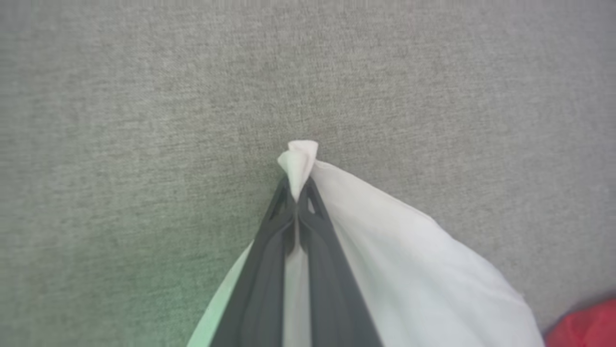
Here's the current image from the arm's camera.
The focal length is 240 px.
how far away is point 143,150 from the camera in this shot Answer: about 3.3 inches
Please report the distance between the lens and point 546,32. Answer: about 4.3 inches
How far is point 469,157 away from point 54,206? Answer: about 6.4 inches
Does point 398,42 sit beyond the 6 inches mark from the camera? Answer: no
